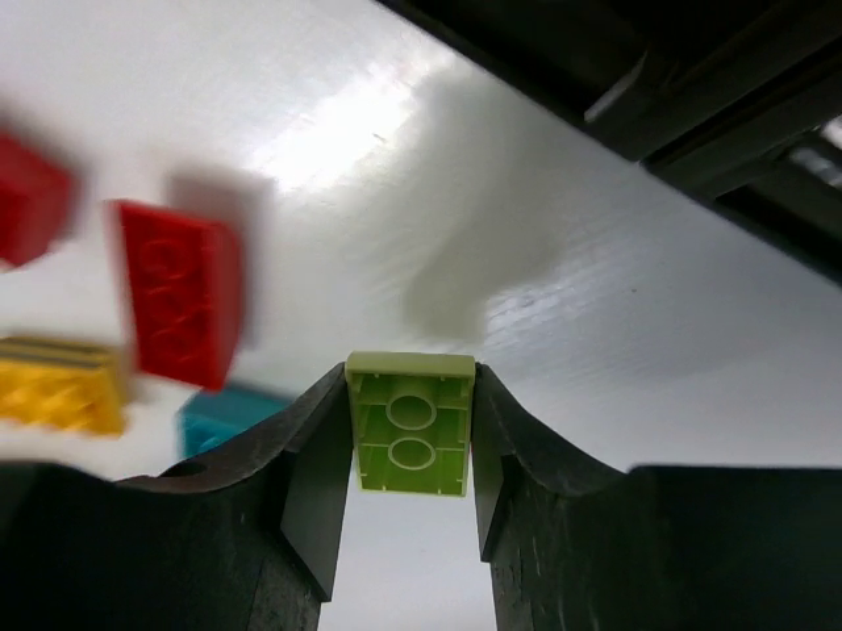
If x-coordinates increased from the right edge toward the left edge, would the red lego at x=182, y=259 have a higher x-coordinate than the green brick at x=411, y=397? Answer: Yes
Numbering the items starting from the image's left edge, which gets number 1, the green brick at x=411, y=397 or the red lego at x=182, y=259? Answer: The red lego
